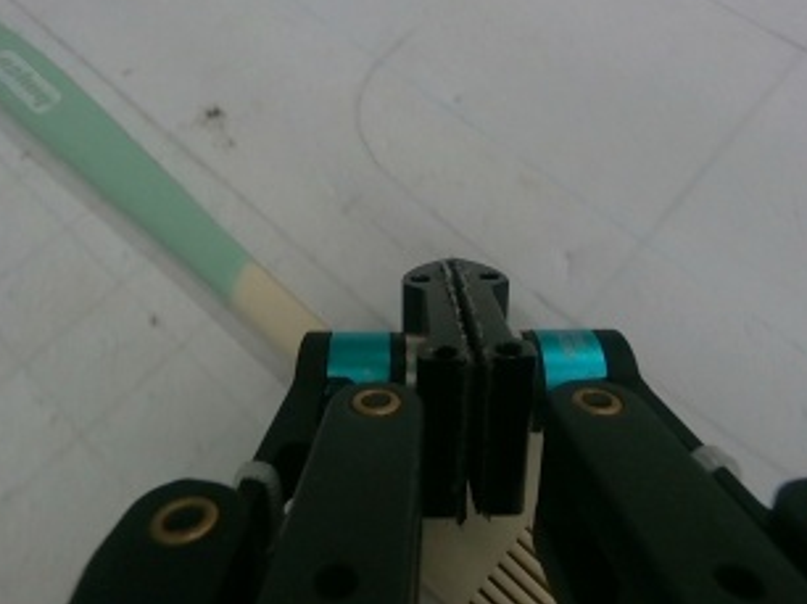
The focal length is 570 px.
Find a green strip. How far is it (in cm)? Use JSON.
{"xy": [6, 67], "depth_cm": 13.9}
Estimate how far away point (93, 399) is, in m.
0.105
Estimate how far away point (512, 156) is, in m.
0.127
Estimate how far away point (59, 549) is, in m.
0.095
